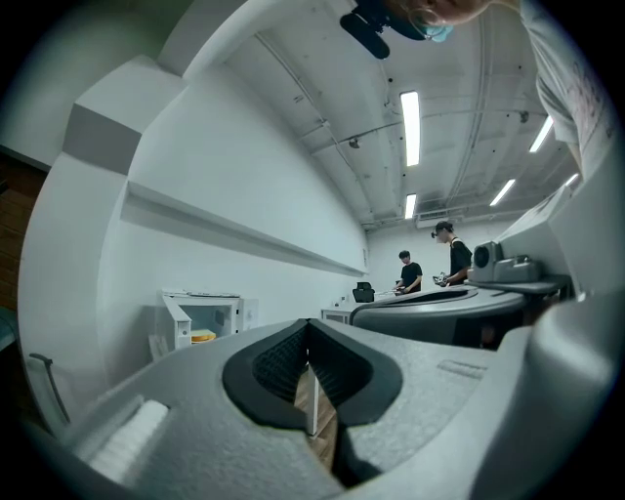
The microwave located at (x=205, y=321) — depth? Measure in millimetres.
about 699 millimetres

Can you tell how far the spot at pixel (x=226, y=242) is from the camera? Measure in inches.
about 38.4 inches

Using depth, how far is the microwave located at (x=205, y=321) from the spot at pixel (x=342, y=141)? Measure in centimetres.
about 243.6 centimetres

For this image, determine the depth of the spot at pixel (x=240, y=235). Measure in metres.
about 1.091 metres

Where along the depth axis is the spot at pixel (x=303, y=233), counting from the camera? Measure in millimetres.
about 1575 millimetres

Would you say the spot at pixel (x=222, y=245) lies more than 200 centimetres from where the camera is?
no

